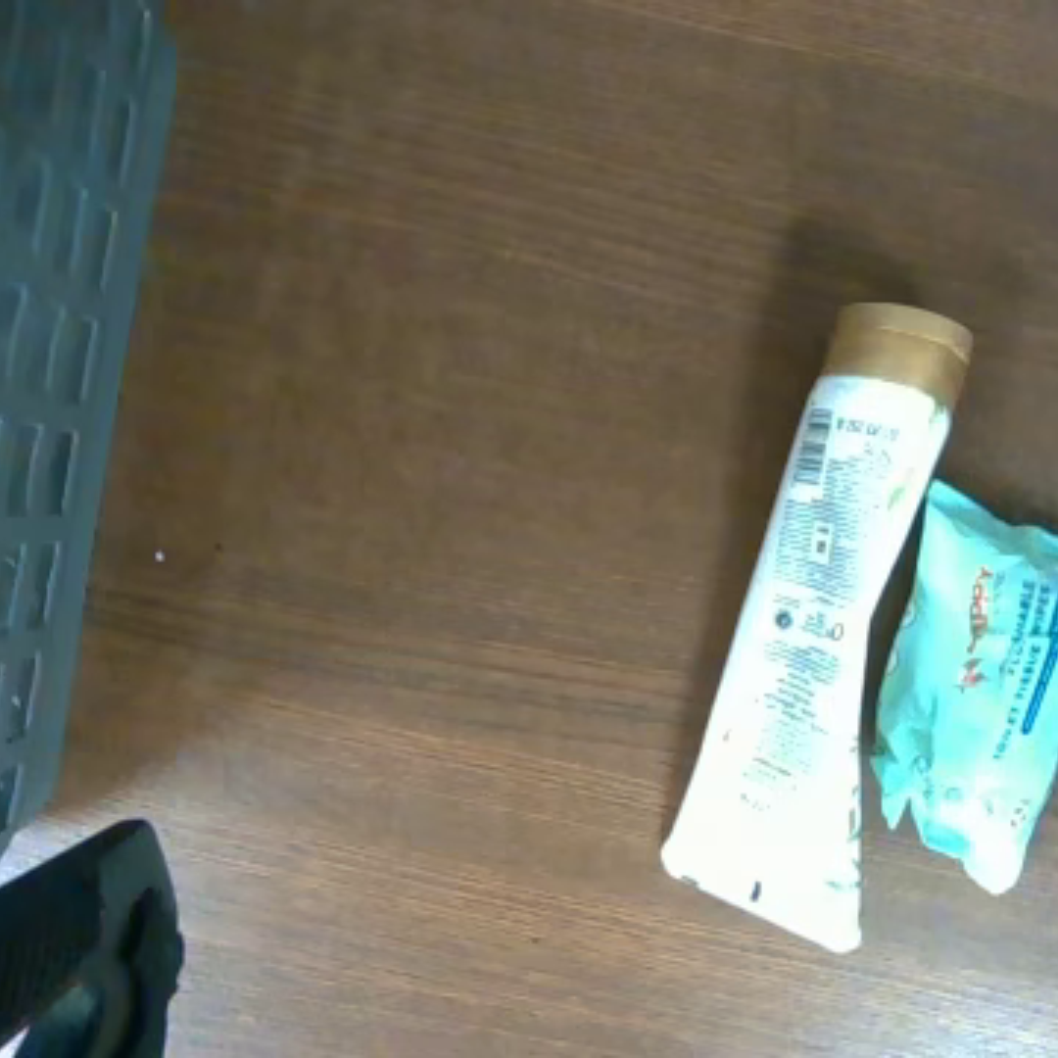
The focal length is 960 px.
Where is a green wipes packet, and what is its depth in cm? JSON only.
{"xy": [1021, 589], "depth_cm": 32.0}
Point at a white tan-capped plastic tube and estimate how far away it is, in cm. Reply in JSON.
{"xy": [768, 827], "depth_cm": 32.4}
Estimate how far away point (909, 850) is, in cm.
35.7
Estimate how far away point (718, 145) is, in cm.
35.8
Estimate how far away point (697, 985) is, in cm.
35.5
